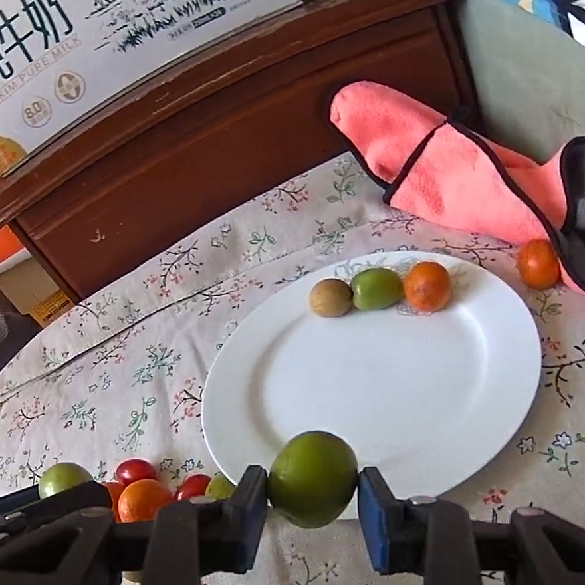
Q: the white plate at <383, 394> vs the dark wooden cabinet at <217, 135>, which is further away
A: dark wooden cabinet
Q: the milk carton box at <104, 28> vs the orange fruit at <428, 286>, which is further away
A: milk carton box
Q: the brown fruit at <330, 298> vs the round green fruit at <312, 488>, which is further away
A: brown fruit
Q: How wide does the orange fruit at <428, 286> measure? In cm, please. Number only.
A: 3.1
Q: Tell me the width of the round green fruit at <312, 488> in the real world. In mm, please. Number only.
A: 25
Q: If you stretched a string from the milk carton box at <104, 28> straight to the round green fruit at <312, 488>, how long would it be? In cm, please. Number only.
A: 43.4
